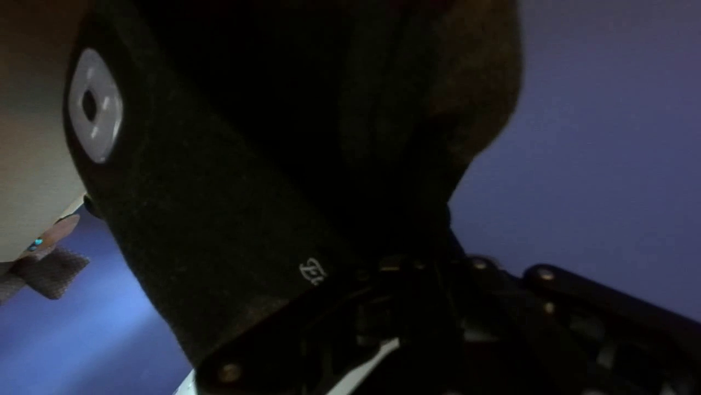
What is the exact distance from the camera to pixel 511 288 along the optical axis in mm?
107

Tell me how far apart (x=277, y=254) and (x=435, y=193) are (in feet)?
0.221

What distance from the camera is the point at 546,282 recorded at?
0.115 m

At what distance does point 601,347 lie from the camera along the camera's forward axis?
0.105 metres

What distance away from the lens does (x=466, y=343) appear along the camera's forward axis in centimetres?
8.9

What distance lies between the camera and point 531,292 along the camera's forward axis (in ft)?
0.349

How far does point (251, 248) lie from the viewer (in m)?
0.165

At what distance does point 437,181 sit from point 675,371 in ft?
0.277

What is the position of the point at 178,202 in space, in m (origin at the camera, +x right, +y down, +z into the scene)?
(-0.074, 0.001, 0.170)

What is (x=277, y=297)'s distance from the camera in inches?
6.58

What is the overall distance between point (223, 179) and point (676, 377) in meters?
0.152

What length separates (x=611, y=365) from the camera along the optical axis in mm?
103

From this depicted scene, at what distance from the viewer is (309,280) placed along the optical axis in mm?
162

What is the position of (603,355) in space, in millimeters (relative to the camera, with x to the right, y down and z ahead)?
(65, 41, 104)

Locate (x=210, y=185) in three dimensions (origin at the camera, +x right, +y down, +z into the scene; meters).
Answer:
(-0.058, -0.006, 0.164)

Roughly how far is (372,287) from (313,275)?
0.166 ft
